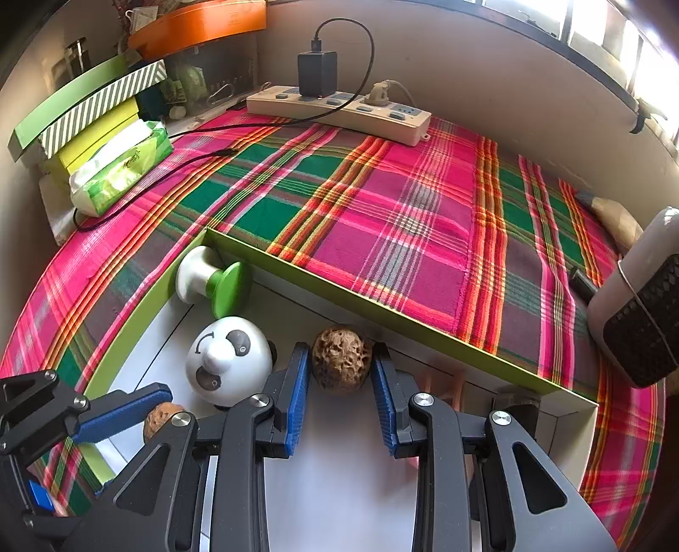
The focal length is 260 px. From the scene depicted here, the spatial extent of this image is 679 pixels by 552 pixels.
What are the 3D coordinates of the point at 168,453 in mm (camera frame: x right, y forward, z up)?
(-49, 52, -49)

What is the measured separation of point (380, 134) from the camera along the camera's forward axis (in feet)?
0.85

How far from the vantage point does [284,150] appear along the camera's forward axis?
9.44 inches

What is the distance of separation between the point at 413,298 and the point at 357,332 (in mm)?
52

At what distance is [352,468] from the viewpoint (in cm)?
9.9

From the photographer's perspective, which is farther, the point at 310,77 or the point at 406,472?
the point at 310,77

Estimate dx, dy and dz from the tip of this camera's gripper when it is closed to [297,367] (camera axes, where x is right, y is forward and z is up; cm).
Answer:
(-1.7, -3.1, 0.4)

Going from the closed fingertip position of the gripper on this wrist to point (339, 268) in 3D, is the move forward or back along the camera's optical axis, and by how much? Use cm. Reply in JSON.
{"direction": "forward", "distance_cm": 2.9}

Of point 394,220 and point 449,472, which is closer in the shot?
point 449,472

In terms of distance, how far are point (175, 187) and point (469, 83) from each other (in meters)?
0.42

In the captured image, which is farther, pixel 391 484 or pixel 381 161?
pixel 381 161

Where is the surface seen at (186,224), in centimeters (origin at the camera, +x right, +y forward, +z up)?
(-12.0, 18.1, 4.8)

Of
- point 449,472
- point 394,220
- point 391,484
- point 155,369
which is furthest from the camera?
point 394,220

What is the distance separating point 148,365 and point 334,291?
0.383 ft

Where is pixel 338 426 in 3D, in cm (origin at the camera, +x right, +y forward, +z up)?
(0.1, 11.0, -6.6)

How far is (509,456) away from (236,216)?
0.680ft

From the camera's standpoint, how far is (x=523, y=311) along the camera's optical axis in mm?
146

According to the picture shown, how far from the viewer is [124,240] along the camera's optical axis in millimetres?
174

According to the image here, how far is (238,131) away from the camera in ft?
0.90

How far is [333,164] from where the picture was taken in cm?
22.2

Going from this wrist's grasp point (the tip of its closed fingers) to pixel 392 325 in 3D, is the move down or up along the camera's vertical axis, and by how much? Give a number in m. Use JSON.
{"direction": "up", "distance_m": 0.019}

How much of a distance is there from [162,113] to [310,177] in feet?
1.34

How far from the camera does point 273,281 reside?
0.13 meters

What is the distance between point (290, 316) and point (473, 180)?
0.22 metres

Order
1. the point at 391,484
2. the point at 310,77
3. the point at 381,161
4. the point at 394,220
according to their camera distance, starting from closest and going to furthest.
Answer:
the point at 391,484 < the point at 394,220 < the point at 381,161 < the point at 310,77

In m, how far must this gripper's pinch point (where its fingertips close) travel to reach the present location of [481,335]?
0.09

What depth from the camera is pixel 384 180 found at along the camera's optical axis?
21.0cm
